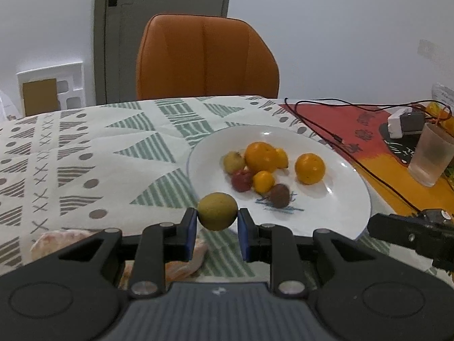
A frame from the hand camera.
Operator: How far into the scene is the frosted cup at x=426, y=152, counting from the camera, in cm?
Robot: 33.6 cm
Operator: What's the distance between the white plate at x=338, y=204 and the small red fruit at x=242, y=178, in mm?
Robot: 117 mm
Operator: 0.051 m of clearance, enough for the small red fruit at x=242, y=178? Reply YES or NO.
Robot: YES
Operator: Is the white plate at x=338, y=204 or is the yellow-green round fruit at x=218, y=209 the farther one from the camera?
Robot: The white plate
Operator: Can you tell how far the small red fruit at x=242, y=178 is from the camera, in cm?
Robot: 27.1 cm
